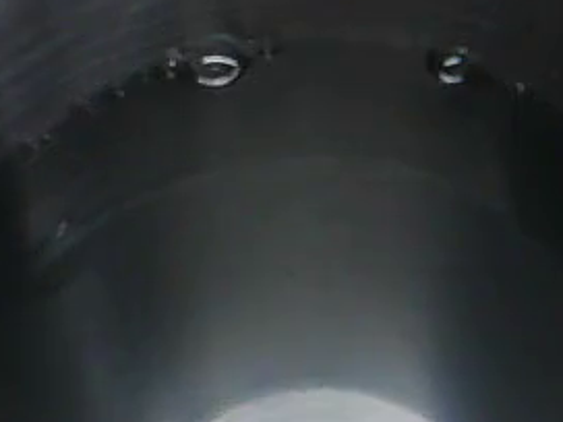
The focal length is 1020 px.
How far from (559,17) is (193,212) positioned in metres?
0.06

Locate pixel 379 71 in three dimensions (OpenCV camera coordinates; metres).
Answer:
(0.012, -0.018, 0.129)

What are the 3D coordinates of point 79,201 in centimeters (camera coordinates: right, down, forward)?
(-2.5, -0.1, 12.8)

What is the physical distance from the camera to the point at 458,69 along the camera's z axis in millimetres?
125

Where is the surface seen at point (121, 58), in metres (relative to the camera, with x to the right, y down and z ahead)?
(-0.019, -0.018, 0.121)

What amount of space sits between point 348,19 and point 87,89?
0.106ft

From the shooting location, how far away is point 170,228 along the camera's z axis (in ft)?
0.45

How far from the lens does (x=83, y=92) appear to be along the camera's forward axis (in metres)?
0.12

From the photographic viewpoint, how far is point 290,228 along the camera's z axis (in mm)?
144

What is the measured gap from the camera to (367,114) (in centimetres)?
13.3

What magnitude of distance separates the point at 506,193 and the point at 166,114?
45 millimetres

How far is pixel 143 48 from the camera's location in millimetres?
122

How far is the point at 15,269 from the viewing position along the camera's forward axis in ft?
0.40

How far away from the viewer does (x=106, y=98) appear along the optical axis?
0.405 ft

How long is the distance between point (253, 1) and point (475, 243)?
4.5cm

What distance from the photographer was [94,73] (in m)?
0.12

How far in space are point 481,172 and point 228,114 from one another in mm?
34

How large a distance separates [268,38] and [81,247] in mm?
35
